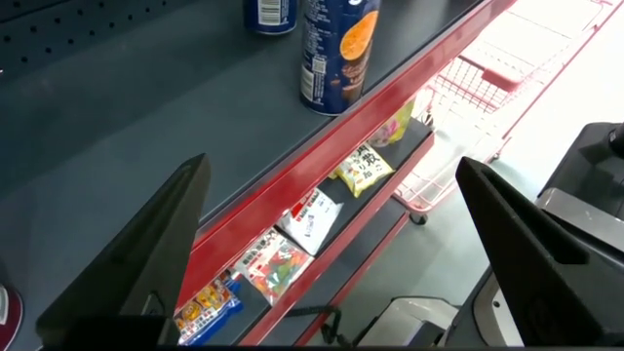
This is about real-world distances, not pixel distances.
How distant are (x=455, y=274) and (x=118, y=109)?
1.265 metres

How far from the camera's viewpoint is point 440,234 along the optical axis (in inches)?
51.48

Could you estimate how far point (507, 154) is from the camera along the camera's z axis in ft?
4.915

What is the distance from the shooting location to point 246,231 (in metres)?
0.274

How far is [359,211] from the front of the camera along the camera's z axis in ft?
2.439

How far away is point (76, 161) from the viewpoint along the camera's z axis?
288 millimetres

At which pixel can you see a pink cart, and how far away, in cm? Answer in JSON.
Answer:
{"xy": [478, 88], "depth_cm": 78.6}

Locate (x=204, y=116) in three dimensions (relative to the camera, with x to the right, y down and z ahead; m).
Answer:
(-0.108, -0.065, 0.322)

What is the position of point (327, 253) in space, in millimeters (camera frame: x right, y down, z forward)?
(35, 161, 698)

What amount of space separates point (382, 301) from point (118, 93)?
106.6 centimetres

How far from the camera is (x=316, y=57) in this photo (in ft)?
0.930

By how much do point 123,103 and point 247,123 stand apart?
135mm

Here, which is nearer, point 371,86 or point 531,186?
point 371,86

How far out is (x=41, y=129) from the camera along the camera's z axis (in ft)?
1.014

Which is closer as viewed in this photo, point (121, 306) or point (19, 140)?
point (121, 306)

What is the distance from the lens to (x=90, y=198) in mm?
266

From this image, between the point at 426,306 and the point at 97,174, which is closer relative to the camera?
the point at 97,174

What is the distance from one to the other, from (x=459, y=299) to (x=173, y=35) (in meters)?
1.245
